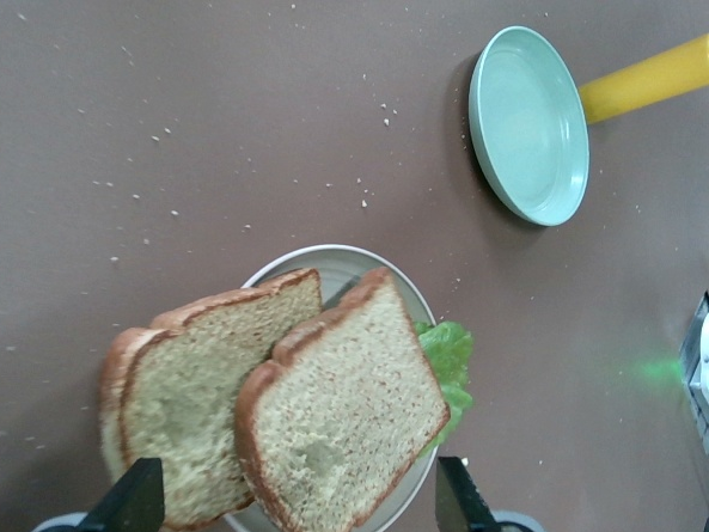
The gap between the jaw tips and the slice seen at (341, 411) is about 8.9 centimeters.
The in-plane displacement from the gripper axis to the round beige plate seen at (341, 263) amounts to 1.8 centimeters to the right and 6.8 centimeters up.
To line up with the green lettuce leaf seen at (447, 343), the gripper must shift right.
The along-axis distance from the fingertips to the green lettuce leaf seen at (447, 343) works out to 17.4 centimeters.
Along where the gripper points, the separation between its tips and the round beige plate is 15.8 centimeters.
